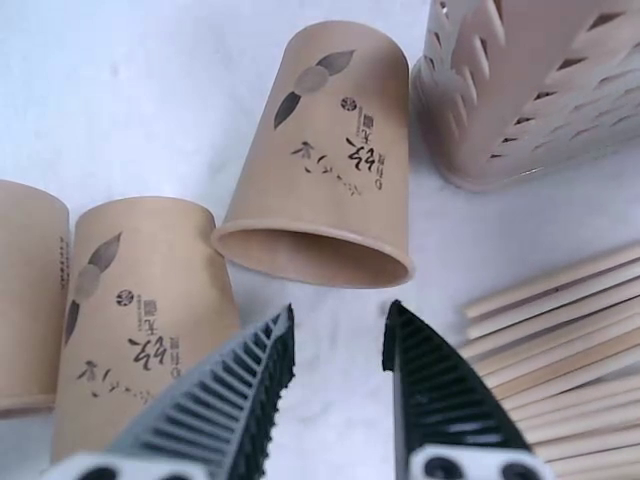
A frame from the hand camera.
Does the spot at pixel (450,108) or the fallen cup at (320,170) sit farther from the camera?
the spot at pixel (450,108)
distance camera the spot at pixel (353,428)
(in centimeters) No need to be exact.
19 cm
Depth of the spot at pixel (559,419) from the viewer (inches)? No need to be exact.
7 in
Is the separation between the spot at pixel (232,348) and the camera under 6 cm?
nope
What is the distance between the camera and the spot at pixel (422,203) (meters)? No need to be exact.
0.20 m
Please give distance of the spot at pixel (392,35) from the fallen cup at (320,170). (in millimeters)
118 mm
